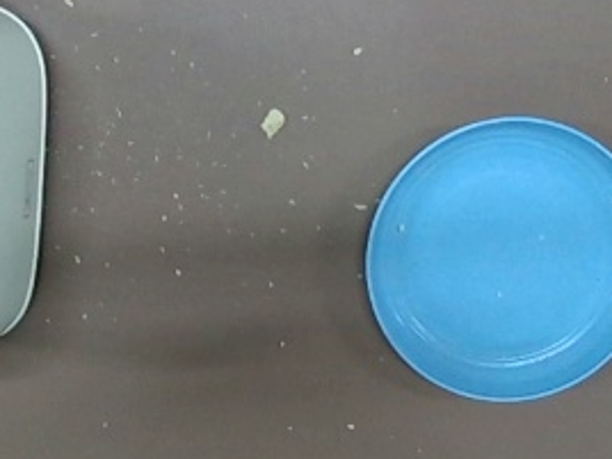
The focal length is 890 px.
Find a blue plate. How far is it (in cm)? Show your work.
Location: (512, 252)
Edge pixels: (412, 160), (609, 357)
Size in the image = sqrt((609 - 412)^2 + (357 - 160)^2) = 279 px
True size ≈ 19.6 cm
Depth = focal length * true size / size in the image = 890 * 19.6 / 279 = 62.5 cm
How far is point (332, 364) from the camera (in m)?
0.630
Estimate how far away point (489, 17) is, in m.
0.602
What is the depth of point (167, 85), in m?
0.601
